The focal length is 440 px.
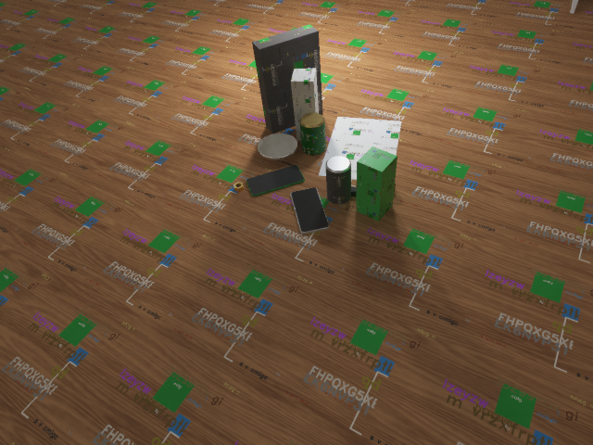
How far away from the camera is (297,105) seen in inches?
52.03

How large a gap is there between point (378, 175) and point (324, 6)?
4.558 feet

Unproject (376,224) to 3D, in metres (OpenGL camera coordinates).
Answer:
(0.208, -0.006, -1.151)

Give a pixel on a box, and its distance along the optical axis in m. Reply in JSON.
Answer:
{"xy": [280, 70], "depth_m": 1.313}

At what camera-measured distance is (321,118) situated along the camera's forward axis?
1.30 m

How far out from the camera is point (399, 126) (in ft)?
4.66

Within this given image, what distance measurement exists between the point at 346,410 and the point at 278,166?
2.426 feet

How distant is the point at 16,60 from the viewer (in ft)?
6.54

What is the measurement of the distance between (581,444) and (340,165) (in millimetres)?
749

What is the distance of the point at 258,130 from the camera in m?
1.48

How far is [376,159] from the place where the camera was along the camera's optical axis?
1062 mm

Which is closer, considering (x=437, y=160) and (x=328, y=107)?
(x=437, y=160)

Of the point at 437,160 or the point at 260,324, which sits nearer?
the point at 260,324

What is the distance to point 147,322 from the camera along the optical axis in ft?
3.33

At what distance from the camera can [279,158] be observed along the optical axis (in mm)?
1323

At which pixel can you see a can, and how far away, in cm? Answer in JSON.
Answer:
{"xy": [313, 133], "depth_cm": 129.7}

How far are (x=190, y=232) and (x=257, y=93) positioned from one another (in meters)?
0.68

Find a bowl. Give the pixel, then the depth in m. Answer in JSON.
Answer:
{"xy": [277, 146], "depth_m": 1.400}

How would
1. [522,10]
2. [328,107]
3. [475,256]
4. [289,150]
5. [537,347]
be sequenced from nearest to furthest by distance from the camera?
[537,347], [475,256], [289,150], [328,107], [522,10]

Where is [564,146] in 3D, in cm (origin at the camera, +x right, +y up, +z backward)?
(78.0, 22.2, -129.0)
